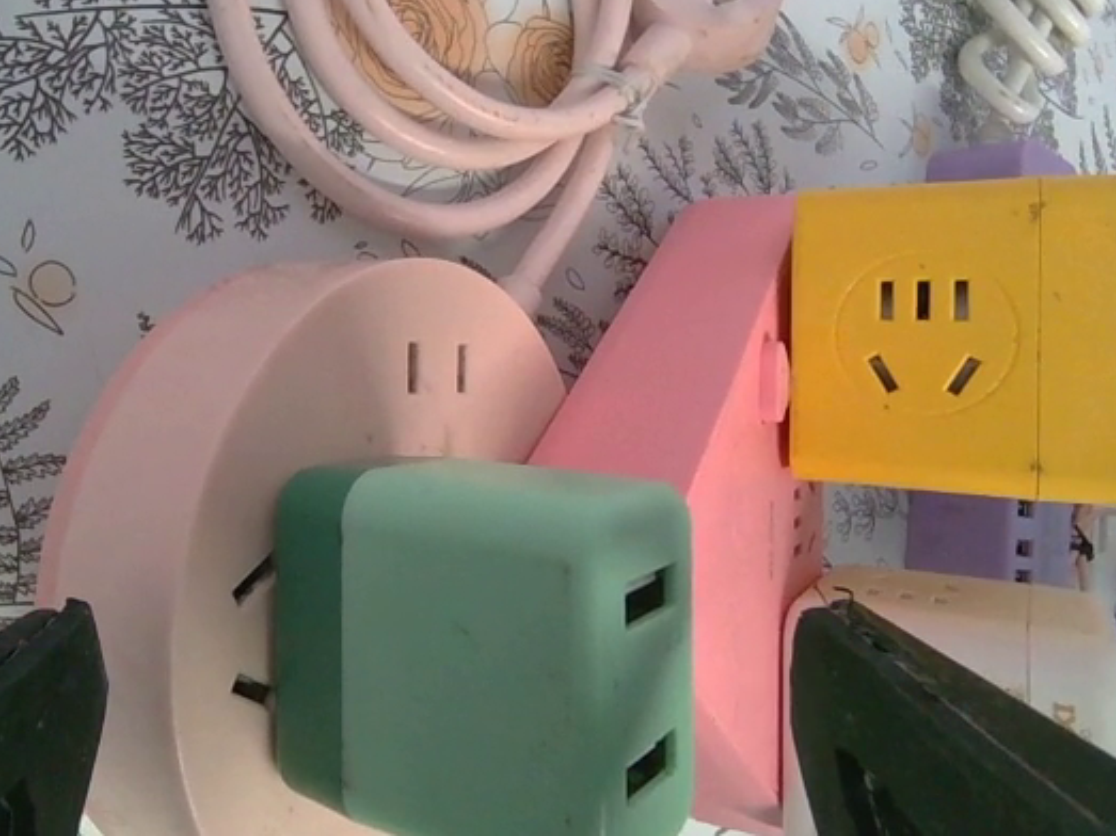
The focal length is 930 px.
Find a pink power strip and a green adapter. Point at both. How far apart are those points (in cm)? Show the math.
Pink power strip: pixel (671, 414), depth ≈ 15.4 cm
Green adapter: pixel (481, 596), depth ≈ 9.1 cm
Difference across the image ≈ 3.7 cm
Depth difference = 15.4 − 9.1 = 6.3 cm
Total distance = √(difference across the image² + depth difference²) = √(3.7² + 6.3²) = 7.3 cm
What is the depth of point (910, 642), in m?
0.079
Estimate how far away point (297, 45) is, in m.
0.176
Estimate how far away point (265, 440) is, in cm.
11.0
